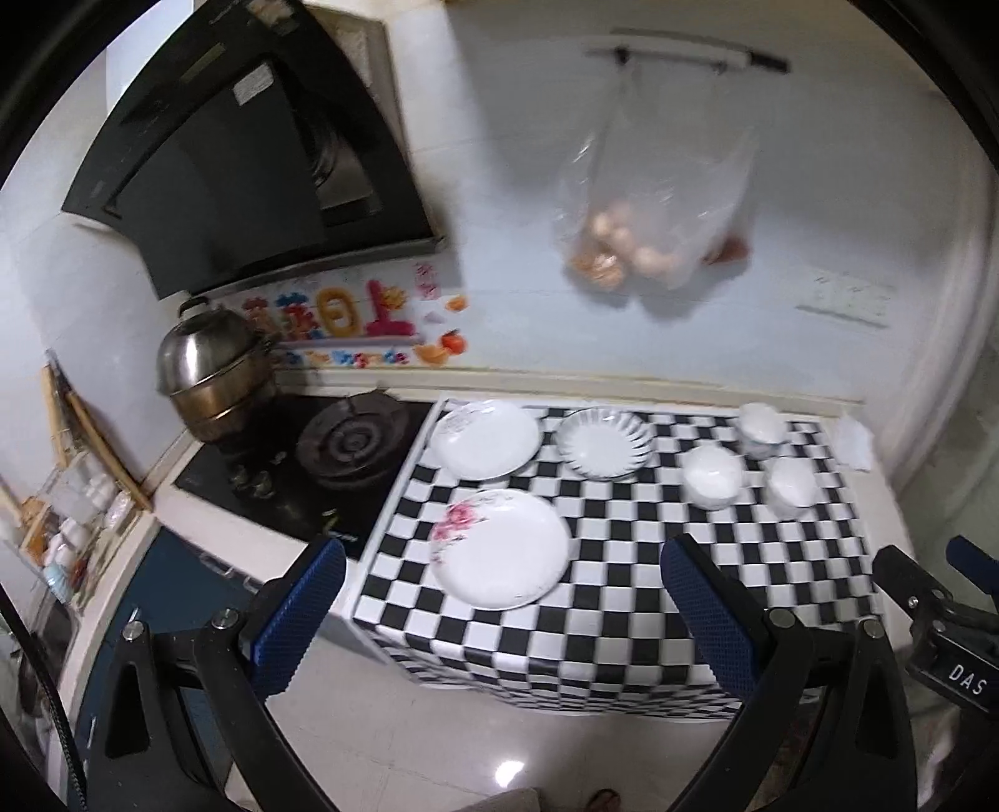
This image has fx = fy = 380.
Not the length, the width: how wide is the floral plate near (x=500, y=556)?
=> Roughly 20.9 centimeters
Exceeds 10 centimeters in width: the ridged plate near (x=604, y=442)?
=> Yes
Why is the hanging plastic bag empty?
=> It isn't empty; it holds several round, pale brownish items.
What depth does the camera see the object near (x=625, y=625) at?
=> Roughly 44.6 centimeters
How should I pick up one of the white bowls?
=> Grip it gently by the rim or sides and keep it level, since it looks breakable.
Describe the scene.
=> This is a kitchen with a black gas stove under a dark range hood, and a metal pot on the stove. Beside it, white plates and bowls sit on a checkered cloth. A clear plastic bag of food hangs on the wall above.
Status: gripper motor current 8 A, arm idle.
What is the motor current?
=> 8 A
